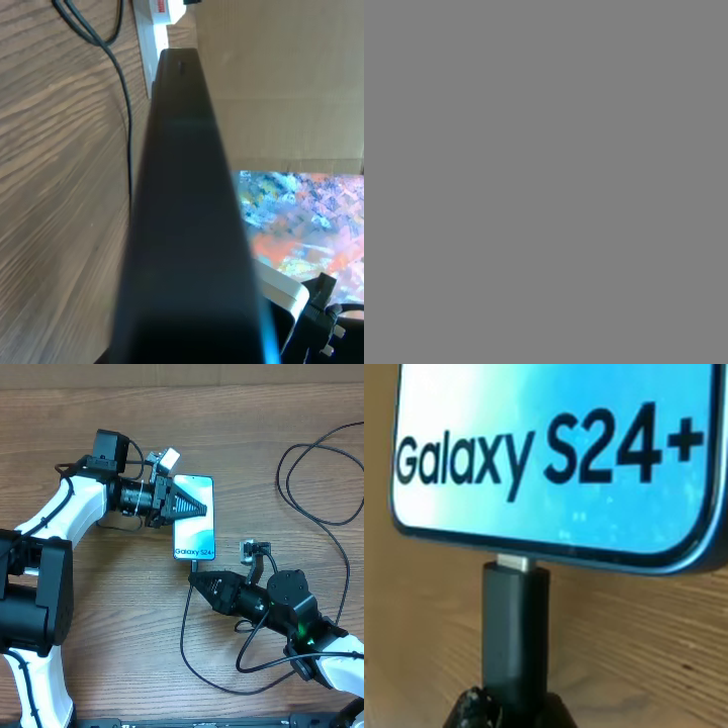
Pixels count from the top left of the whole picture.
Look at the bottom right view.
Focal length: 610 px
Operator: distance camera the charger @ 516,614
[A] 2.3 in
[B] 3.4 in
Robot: [B]
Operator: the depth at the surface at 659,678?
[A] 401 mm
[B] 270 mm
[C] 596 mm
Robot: [B]
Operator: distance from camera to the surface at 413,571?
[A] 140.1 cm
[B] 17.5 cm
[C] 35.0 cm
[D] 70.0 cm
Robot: [D]
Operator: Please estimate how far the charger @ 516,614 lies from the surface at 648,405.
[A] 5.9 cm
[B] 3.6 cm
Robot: [B]
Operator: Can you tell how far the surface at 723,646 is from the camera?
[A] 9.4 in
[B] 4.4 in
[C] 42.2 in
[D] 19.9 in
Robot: [A]
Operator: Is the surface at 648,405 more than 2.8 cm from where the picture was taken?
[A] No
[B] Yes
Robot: [B]
